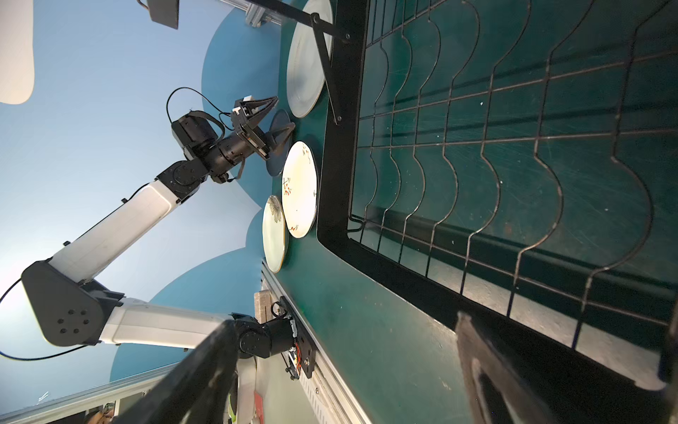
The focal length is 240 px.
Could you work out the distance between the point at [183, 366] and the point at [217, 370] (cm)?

1.6 cm

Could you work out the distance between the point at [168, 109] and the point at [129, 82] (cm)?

9.0 cm

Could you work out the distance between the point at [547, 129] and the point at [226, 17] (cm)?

79.4 cm

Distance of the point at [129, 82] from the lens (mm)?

580 mm

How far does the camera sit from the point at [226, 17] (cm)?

66.1 cm

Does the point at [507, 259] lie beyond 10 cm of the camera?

yep

